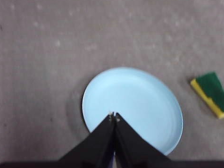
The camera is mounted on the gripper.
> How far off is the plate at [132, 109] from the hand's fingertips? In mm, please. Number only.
308
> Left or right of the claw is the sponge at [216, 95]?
right
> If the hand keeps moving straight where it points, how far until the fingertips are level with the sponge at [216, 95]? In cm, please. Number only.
32.0
